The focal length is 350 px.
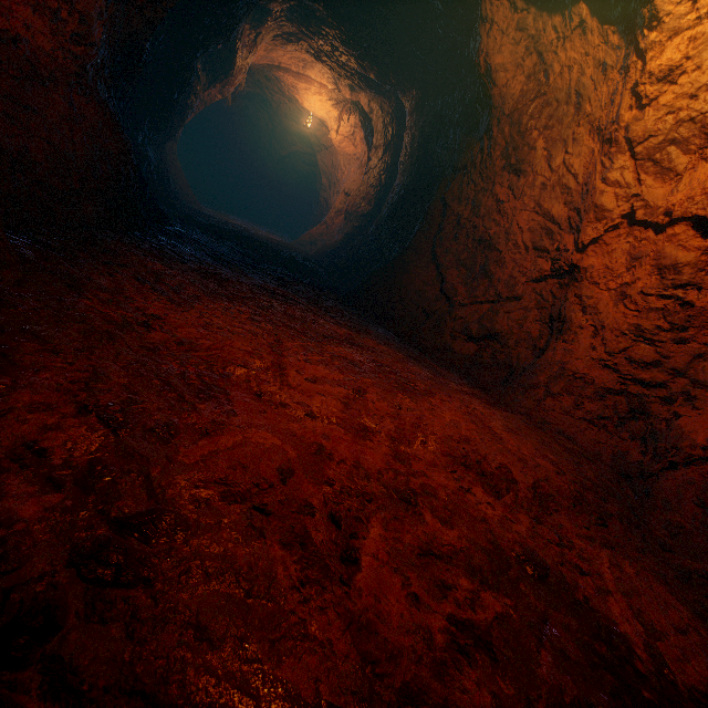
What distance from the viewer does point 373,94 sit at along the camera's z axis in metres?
9.08

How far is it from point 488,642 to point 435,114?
8.73 meters

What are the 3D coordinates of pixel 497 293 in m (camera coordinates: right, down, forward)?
(2.02, -0.85, 5.00)

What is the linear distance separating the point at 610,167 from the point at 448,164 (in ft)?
13.4

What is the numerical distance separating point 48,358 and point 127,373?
0.30 m

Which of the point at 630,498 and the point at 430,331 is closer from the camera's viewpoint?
the point at 630,498

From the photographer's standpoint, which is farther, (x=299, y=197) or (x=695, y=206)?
(x=299, y=197)

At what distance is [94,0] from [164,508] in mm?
4078

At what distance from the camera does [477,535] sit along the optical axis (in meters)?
1.70

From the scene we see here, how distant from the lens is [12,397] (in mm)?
1271

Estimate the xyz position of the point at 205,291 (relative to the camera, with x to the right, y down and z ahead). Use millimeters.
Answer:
(-1423, -598, 3385)

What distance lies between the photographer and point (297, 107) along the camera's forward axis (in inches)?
512

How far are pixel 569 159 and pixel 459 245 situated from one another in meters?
1.81

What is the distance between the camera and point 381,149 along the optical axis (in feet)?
32.5

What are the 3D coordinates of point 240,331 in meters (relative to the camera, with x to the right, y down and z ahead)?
(-0.90, -0.18, 2.81)

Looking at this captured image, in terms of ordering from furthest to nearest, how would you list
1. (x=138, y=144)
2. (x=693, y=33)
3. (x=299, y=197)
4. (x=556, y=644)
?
(x=299, y=197), (x=138, y=144), (x=693, y=33), (x=556, y=644)

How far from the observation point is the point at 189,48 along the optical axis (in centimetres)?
593

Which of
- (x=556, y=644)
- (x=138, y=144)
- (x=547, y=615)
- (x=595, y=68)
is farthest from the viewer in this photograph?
(x=138, y=144)

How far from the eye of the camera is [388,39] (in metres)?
7.10

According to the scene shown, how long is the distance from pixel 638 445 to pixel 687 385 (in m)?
0.66

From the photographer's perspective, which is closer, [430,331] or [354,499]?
[354,499]

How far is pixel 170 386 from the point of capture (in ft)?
5.72

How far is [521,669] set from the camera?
3.81 ft
